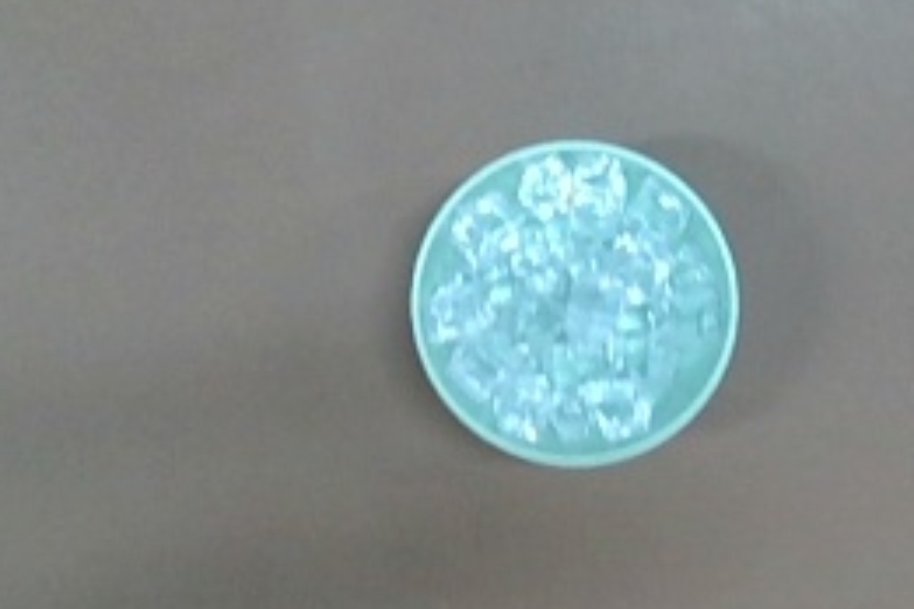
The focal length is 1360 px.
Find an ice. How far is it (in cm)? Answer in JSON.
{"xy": [572, 302], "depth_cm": 57.6}
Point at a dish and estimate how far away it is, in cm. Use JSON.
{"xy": [432, 365], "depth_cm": 56.4}
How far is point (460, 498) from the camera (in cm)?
61.9
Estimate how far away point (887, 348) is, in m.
0.614
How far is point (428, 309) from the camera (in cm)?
56.3
